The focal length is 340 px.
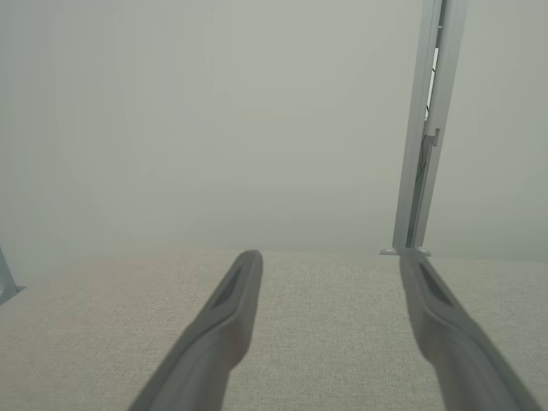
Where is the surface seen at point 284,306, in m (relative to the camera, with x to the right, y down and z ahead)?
(0.010, 0.100, 0.337)

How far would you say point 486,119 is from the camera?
0.601m

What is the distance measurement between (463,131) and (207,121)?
0.483 m

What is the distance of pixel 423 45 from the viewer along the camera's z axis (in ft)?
1.920

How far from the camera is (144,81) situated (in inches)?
26.91

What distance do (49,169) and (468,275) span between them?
0.798m

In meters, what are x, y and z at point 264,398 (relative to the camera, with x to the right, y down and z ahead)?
(-0.007, 0.135, 0.236)

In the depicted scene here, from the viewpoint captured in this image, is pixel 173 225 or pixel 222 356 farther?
pixel 173 225

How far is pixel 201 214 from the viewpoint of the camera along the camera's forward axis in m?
0.754

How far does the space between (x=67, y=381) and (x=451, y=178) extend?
0.657m

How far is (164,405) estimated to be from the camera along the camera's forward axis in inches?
2.36

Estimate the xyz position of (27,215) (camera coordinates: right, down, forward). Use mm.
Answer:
(-520, 24, 822)

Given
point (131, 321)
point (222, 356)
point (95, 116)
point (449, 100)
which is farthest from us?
point (95, 116)

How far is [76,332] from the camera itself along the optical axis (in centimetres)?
32.7

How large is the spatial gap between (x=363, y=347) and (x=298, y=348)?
0.177 ft

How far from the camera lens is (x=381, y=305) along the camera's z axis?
32.6cm

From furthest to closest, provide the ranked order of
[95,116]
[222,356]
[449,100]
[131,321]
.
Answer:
[95,116], [449,100], [131,321], [222,356]

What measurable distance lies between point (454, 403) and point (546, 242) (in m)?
0.793

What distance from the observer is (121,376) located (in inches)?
10.59

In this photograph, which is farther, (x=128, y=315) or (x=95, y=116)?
(x=95, y=116)

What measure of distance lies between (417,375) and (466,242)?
0.536 metres

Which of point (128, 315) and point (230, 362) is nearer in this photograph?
point (230, 362)

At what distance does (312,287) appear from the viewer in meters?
0.368
